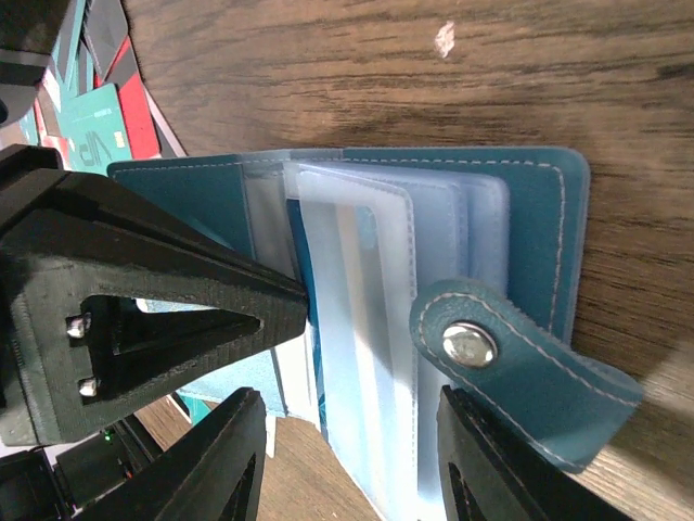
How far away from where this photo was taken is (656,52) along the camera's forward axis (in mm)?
63

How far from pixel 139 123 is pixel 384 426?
0.599ft

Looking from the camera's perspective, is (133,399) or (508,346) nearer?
(508,346)

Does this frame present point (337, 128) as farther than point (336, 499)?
No

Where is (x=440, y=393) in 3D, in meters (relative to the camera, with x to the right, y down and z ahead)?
(0.021, 0.029, 0.093)

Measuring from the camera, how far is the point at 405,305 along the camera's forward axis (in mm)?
93

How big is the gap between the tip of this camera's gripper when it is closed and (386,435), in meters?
0.025

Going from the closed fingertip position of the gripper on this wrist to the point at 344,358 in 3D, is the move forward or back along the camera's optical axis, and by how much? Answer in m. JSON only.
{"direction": "forward", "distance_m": 0.028}

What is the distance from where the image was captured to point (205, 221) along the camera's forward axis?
14.1cm

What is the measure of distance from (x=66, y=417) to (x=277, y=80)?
0.371 feet

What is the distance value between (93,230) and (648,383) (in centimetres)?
12.6

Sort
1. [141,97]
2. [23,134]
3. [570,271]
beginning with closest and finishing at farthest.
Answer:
[570,271]
[141,97]
[23,134]

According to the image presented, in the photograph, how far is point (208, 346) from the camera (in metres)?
0.131

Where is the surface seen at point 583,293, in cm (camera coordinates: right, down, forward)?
(4.6, 0.6, 8.1)

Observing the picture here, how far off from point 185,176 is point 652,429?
0.139 m

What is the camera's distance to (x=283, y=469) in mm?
204

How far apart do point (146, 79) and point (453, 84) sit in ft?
0.517

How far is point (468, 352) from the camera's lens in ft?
0.248

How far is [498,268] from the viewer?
8.2cm

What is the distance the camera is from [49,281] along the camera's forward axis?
9.6 cm

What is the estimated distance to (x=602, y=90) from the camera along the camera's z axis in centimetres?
7.0

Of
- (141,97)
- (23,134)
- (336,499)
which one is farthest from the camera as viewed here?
(23,134)

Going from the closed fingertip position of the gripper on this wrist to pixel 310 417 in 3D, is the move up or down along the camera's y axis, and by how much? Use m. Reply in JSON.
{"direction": "down", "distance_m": 0.026}

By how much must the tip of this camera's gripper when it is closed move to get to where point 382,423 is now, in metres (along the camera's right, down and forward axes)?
(0.009, 0.010, 0.020)

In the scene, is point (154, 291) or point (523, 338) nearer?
point (523, 338)

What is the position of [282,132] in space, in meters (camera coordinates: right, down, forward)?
(-0.019, -0.040, 0.132)

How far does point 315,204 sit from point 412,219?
3.5 cm
